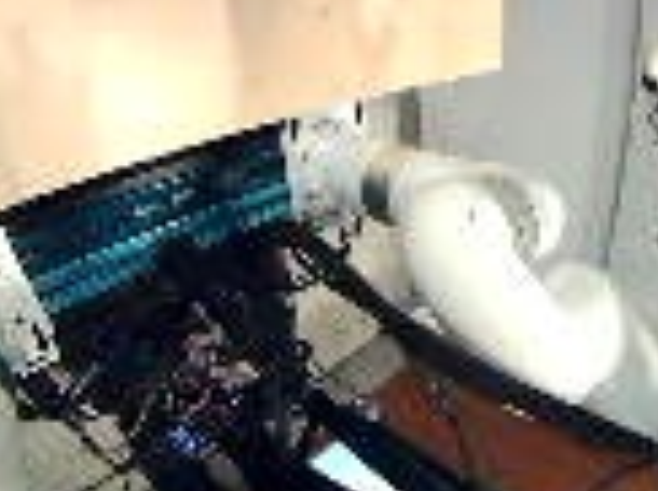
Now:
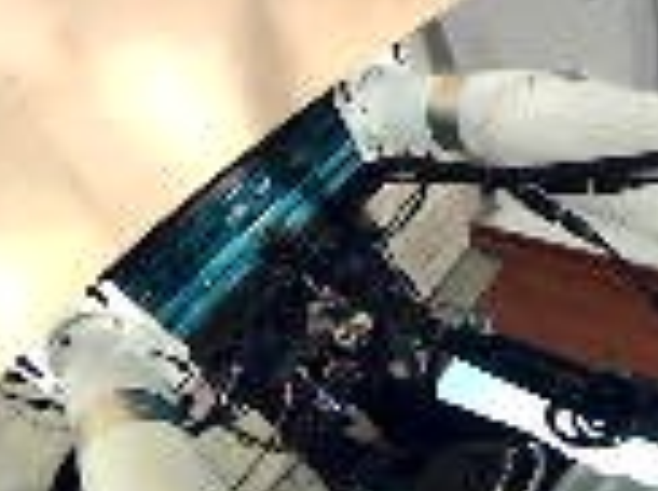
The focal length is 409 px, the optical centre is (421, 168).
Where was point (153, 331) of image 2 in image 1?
[24, 295]
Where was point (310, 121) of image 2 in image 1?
[251, 147]
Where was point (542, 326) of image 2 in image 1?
[432, 428]
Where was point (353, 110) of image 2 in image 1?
[295, 153]
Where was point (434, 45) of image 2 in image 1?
[404, 125]
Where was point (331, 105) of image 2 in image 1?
[277, 139]
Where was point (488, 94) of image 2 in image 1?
[425, 172]
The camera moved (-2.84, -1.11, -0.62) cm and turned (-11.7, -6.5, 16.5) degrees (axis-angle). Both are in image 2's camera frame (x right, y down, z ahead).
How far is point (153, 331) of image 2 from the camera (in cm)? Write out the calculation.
Same point in image 1: (24, 295)
Lens distortion: too large to triangulate
Depth by eye ~ 35.5 cm
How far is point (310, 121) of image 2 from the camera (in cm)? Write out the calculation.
Same point in image 1: (251, 147)
Lens distortion: too large to triangulate
Depth by eye ~ 47.9 cm
